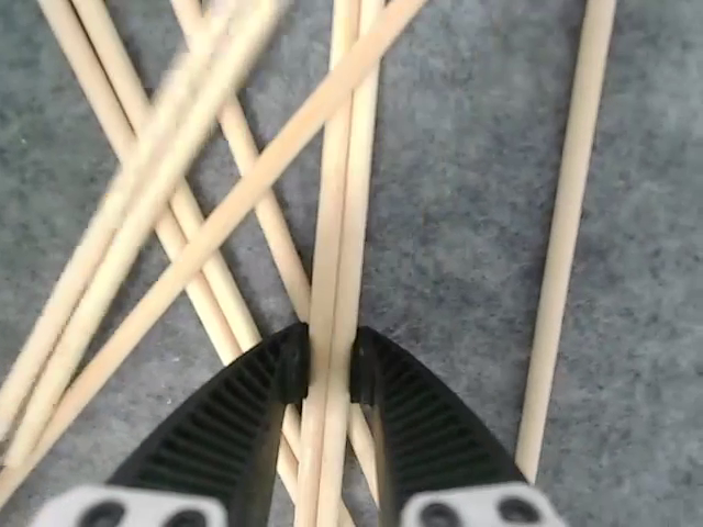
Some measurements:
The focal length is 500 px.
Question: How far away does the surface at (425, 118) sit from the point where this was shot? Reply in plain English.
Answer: Depth: 11.8 centimetres.

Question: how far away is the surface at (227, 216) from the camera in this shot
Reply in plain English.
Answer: 12.4 centimetres, roughly.

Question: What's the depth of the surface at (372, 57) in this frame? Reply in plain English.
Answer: Roughly 11.6 centimetres.

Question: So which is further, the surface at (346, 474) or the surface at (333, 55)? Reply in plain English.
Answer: The surface at (346, 474), it's more distant.

